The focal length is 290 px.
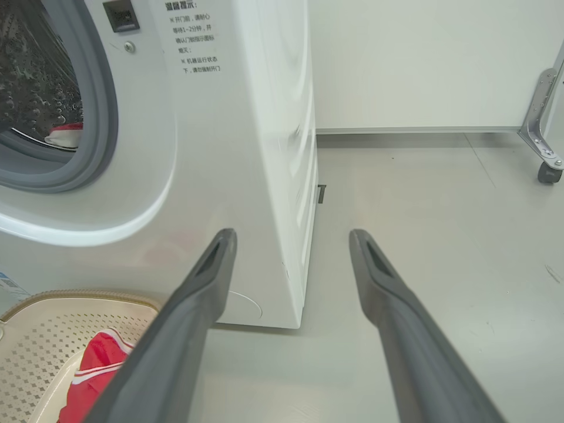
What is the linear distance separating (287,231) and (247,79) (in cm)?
18.8

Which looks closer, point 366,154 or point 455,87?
point 455,87

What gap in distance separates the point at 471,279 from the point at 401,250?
138mm

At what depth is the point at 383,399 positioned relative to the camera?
1.284ft

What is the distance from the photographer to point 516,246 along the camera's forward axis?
23.05 inches

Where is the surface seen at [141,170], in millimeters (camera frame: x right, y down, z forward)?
(-151, -45, 312)

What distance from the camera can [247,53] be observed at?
216 millimetres

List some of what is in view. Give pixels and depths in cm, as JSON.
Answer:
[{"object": "caster", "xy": [549, 174], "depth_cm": 70.1}, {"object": "washer", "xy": [199, 147], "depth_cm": 26.4}, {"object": "white panel", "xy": [434, 59], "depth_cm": 72.5}]

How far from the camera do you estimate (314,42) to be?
2.439ft

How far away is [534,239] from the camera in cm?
59.2

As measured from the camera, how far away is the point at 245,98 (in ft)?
0.759

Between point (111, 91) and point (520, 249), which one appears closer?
point (111, 91)

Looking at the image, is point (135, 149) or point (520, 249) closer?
point (135, 149)

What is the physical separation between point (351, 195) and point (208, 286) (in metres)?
0.719

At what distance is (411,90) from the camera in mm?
780

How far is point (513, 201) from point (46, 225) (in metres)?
0.933

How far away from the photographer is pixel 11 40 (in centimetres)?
53.2

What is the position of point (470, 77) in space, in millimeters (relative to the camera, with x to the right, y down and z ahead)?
(472, -336, 737)
